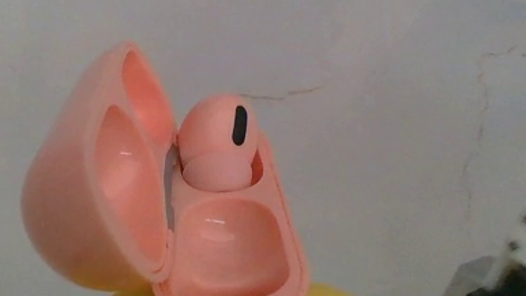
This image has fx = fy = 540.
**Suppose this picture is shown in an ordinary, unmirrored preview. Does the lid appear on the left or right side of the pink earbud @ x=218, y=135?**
Left.

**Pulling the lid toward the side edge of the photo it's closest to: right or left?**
Left.

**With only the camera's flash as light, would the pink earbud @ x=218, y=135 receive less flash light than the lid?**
Yes.

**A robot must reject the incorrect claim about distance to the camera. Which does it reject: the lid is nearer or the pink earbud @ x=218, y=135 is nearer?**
The pink earbud is nearer.

